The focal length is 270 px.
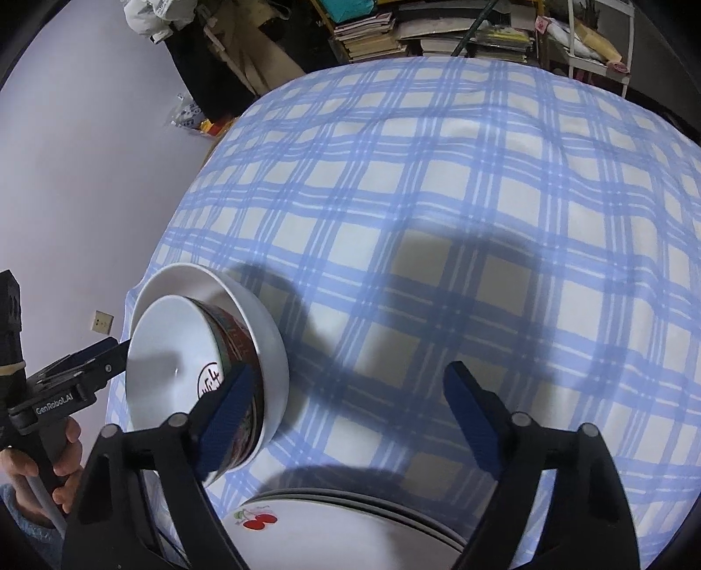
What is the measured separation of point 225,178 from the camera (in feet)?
0.904

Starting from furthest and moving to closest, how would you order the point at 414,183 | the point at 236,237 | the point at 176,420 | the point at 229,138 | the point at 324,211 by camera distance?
the point at 229,138, the point at 236,237, the point at 324,211, the point at 414,183, the point at 176,420

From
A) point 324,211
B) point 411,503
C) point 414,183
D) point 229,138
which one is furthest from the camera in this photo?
point 229,138

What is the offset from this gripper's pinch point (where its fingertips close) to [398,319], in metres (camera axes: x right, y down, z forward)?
(0.026, -0.021, 0.018)

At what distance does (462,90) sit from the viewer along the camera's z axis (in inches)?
7.22

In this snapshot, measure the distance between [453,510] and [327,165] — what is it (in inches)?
10.26

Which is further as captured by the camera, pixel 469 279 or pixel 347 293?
pixel 347 293

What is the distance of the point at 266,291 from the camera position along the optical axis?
0.191m

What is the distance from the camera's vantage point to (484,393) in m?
0.078

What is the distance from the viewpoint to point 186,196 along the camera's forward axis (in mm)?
343

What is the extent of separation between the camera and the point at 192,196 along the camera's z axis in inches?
12.73

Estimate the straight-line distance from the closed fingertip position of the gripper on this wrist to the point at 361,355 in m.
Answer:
0.021

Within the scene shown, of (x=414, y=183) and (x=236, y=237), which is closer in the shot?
(x=414, y=183)

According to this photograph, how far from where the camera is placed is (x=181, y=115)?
0.709 metres

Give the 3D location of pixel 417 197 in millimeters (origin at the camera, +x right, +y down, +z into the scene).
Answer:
(44, -62, 166)

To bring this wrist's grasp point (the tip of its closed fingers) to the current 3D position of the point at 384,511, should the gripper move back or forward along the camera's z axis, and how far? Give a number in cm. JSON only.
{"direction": "back", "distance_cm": 3.1}

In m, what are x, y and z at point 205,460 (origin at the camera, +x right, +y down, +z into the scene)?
(-0.042, 0.049, 0.060)

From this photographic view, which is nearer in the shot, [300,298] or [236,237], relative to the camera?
[300,298]

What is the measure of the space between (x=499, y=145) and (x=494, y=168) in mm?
25

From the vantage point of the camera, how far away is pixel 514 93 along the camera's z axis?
160 millimetres

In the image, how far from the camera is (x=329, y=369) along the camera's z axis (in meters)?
0.155

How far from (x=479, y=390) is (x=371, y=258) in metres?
0.106

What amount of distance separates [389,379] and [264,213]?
16.8 centimetres

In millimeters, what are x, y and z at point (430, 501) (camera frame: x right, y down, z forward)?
(45, 117, 112)

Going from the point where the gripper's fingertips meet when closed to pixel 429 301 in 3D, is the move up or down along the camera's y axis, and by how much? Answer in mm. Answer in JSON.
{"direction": "up", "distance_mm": 31}

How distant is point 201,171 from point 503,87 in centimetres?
43.1

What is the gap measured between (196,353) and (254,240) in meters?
0.103
